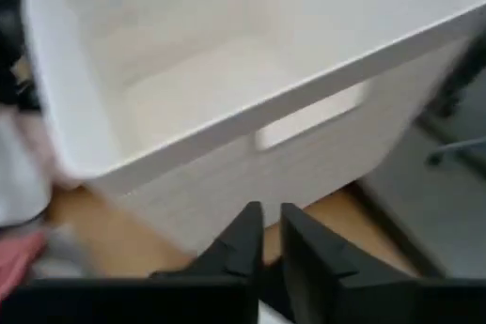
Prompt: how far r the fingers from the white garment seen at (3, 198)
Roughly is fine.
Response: Approximately 0.34m

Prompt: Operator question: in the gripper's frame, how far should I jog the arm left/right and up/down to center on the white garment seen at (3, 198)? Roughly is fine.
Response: Left 0.26m; down 0.09m

